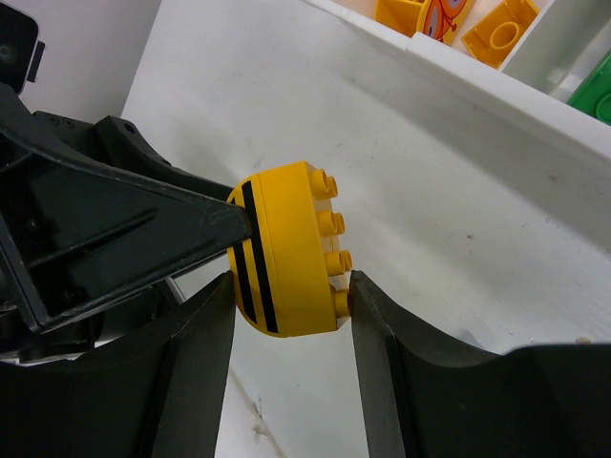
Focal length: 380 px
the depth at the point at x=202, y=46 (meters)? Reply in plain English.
I'd say 0.385m.

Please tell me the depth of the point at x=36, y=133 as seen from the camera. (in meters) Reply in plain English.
The camera is 0.142m from the point at x=36, y=133.

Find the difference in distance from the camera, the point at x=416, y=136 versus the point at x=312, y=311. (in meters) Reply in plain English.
Close to 0.093m.

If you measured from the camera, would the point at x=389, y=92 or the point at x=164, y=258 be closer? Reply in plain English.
The closer one is the point at x=164, y=258.

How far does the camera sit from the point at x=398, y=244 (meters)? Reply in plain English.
Roughly 0.232m from the viewpoint.

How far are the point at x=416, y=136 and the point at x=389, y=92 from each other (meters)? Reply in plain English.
0.038m or so.

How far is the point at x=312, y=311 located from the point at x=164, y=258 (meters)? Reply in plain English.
About 0.058m apart.

